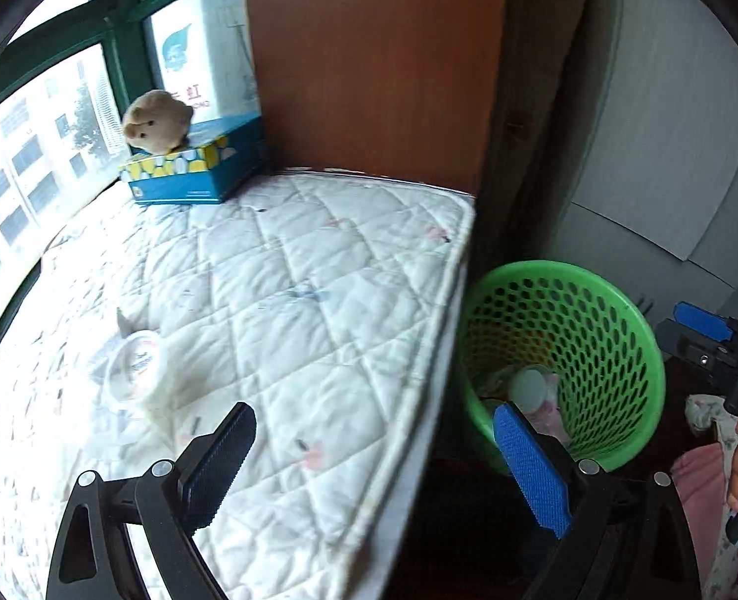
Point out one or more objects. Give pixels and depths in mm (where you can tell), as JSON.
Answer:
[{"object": "wooden panel", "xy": [373, 77], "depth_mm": 279}, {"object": "quilted mattress", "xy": [293, 300], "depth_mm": 250}, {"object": "blue tissue box", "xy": [194, 174], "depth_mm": 321}, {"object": "plush toy", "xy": [157, 119], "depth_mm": 253}, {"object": "green mesh basket", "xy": [616, 330]}, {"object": "white plastic cup", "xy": [138, 373], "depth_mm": 189}]

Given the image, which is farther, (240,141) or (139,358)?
(240,141)

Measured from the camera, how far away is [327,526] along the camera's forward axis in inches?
5.55

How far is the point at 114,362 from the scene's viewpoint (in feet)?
0.598

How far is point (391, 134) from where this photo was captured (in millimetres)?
330

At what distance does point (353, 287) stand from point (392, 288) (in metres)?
0.032

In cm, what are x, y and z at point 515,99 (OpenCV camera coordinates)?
(28.7, -40.7, 46.0)

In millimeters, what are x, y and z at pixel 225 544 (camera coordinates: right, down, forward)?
(-92, 151, 129)

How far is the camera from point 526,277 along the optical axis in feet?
1.167

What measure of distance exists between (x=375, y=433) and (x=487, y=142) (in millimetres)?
318

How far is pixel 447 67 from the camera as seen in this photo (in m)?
0.244

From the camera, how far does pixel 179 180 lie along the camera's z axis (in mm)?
334

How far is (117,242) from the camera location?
343 millimetres

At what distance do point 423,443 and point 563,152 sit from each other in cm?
63.8

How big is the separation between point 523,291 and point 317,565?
379mm

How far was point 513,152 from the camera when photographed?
0.552 meters

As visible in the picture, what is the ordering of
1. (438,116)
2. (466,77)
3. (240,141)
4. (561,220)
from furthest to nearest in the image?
(561,220)
(240,141)
(438,116)
(466,77)

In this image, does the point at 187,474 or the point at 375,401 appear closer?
the point at 187,474
